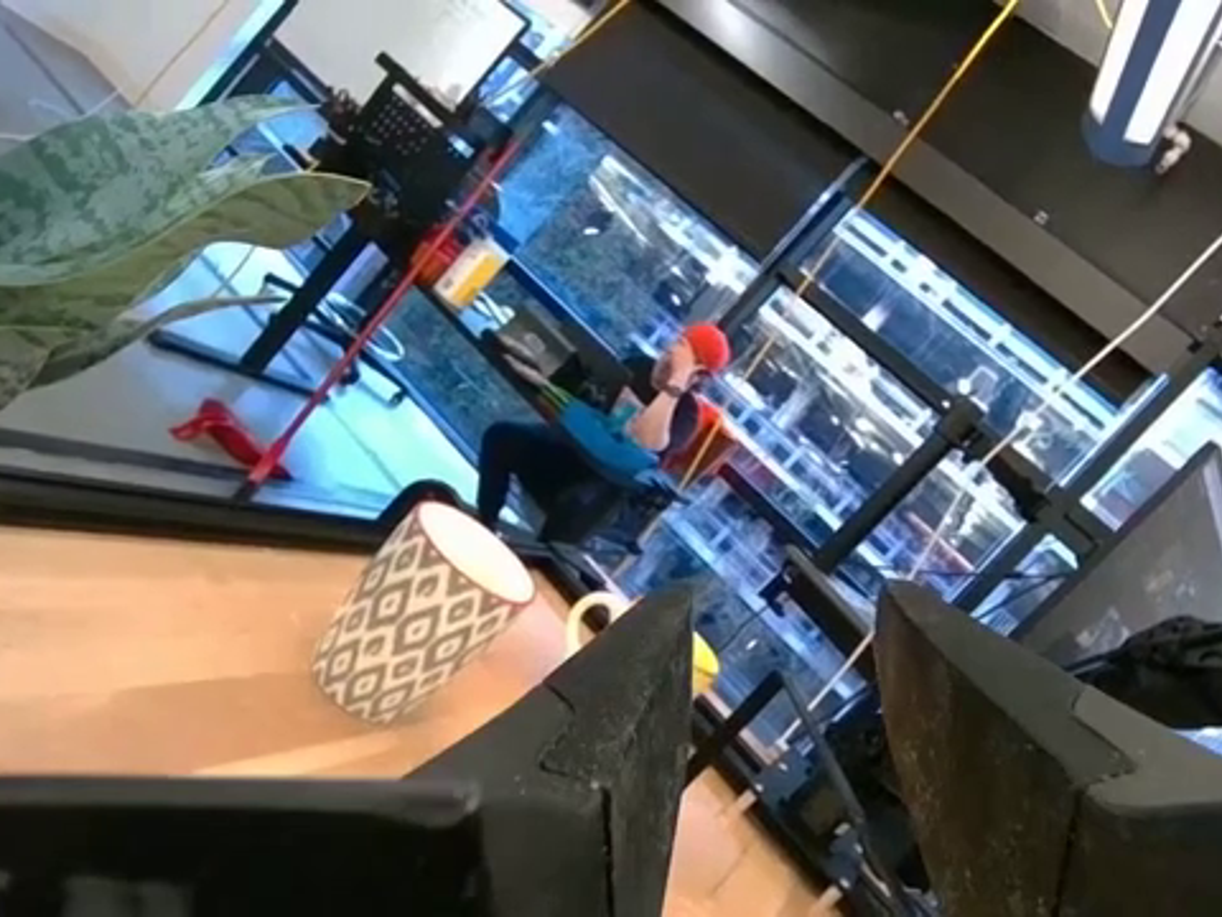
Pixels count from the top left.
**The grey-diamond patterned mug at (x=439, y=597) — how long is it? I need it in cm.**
12.1 cm

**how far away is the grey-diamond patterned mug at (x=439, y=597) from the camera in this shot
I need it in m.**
0.423 m

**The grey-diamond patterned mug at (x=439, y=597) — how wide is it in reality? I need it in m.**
0.072 m

